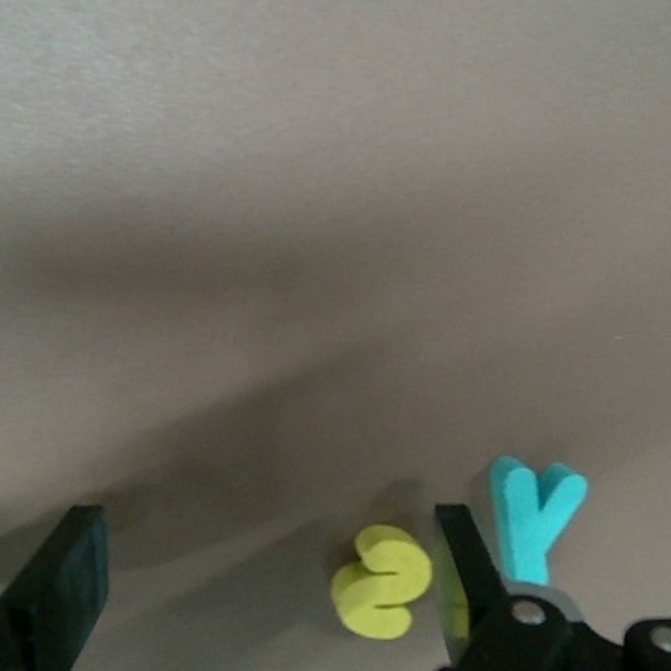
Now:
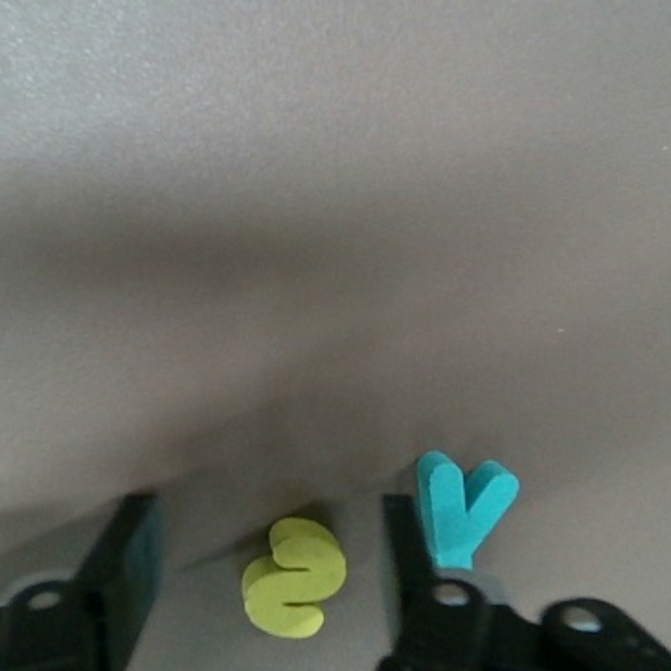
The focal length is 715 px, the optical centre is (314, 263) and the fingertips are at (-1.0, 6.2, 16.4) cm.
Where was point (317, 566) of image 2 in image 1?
[405, 569]
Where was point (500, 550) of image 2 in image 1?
[571, 549]
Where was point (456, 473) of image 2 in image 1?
[530, 477]
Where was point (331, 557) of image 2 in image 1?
[417, 561]
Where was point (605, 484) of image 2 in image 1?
[663, 480]
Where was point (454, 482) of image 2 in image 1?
[528, 485]
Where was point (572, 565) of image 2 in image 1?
[636, 560]
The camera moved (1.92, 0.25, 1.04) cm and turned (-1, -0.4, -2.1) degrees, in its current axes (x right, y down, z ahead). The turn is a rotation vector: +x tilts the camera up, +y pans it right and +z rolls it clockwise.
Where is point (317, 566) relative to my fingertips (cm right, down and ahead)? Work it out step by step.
Match in image 1: (405, 569)
Lens distortion: small
With the camera's turn undone = (405, 569) rotated by (1, 0.4, 2.1) degrees = (398, 558)
Parallax in x = 398 − 317 = 81 px
Pixels from centre = 398 − 314 = 84 px
Depth = (focal length × move right − pixels from centre × move ahead) / parallax = (715 × 1.92 − 84 × 1.04) / 81 = (1372.8 − 87.36) / 81 = 1285.44 / 81 = 15.9 cm
Right of the camera = (x − centre x) × depth / focal length = (317 − 314) × 15.9 / 715 = 0.1 cm
Down from the camera = (y − centre y) × depth / focal length = (566 − 263) × 15.9 / 715 = 6.7 cm
From the fingertips = (right, down, depth) − fingertips = (0.1, 6.7, 15.9) − (-1.0, 6.2, 16.4) = (1.1, 0.5, -0.5) cm
Is that point where the fingertips would close? yes
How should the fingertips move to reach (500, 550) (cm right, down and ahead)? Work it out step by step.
Match in image 1: (571, 549)
Lens distortion: small
With the camera's turn undone = (571, 549) rotated by (1, 0.4, 2.1) degrees = (564, 545)
Parallax in x = 564 − 500 = 64 px
Pixels from centre = 564 − 314 = 250 px
Depth = (focal length × move right − pixels from centre × move ahead) / parallax = (715 × 1.92 − 250 × 1.04) / 64 = (1372.8 − 260) / 64 = 1112.8 / 64 = 17.4 cm
Right of the camera = (x − centre x) × depth / focal length = (500 − 314) × 17.4 / 715 = 4.5 cm
Down from the camera = (y − centre y) × depth / focal length = (550 − 263) × 17.4 / 715 = 7.0 cm
From the fingertips = (right, down, depth) − fingertips = (4.5, 7.0, 17.4) − (-1.0, 6.2, 16.4) = (5.5, 0.8, 1.0) cm
Is that point where the fingertips would close? no
